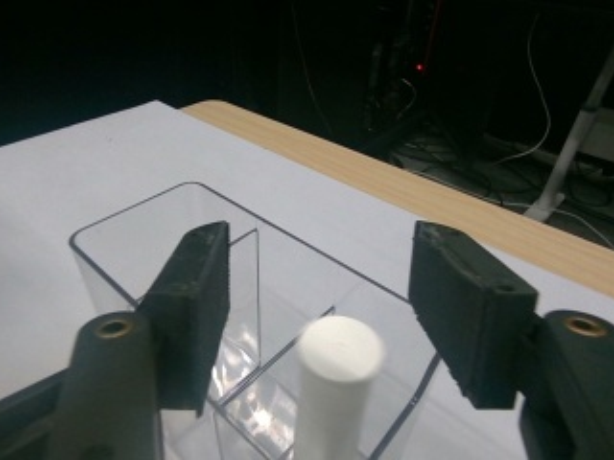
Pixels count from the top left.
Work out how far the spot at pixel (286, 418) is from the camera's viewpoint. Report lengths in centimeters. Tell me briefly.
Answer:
I'd estimate 20.3 cm.
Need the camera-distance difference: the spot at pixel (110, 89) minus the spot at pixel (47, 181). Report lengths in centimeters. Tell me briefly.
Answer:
57.8 cm more distance.
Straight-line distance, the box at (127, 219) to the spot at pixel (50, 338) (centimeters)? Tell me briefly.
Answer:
Around 12.0 cm, point to point.
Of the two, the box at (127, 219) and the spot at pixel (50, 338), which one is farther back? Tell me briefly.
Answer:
It's the spot at pixel (50, 338).
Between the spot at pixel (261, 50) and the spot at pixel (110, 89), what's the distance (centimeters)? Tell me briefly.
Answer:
I get 58.5 cm.
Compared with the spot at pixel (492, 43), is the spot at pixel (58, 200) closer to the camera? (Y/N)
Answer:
Y
